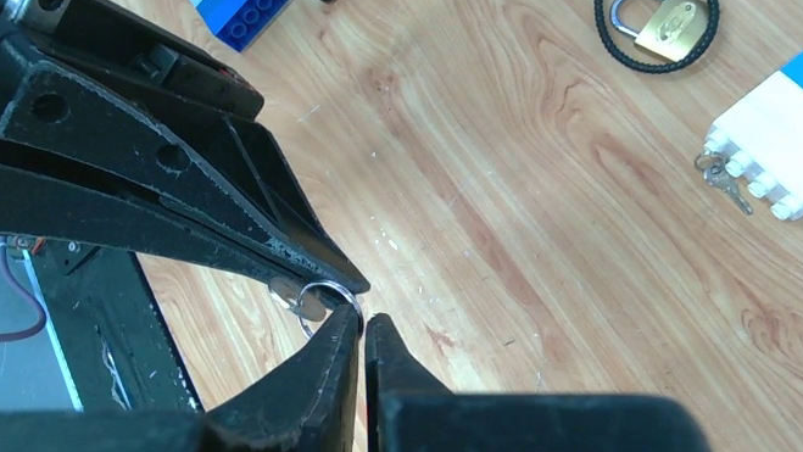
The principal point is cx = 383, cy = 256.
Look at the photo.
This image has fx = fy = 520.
Operator: Where is the small padlock located with respect to the camera? Answer as x, y, z in inches, with axes x right, y down, z forward.
Robot: [6.6, -5.1, 12.0]
Operator: Along the camera axes (x right, y down, z forward), how far is the key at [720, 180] from the camera in each direction? Give signed values in inches.
Robot: [7.5, -1.7, 11.6]
